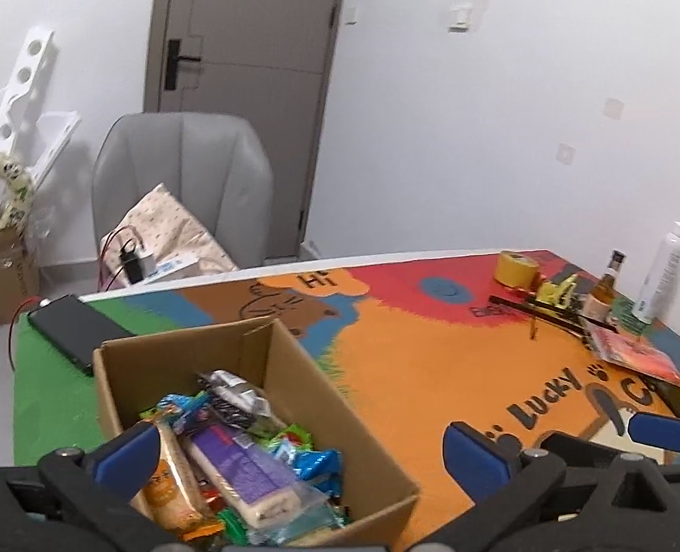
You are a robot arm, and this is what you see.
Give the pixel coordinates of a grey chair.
[183, 185]
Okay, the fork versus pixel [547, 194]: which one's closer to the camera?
can't see any fork
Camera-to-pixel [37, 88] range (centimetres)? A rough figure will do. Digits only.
142
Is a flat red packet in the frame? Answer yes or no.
yes
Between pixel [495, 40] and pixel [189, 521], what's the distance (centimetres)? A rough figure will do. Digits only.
150
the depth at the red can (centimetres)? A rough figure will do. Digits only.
not found
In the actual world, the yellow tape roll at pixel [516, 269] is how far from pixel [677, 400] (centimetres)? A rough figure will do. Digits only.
40
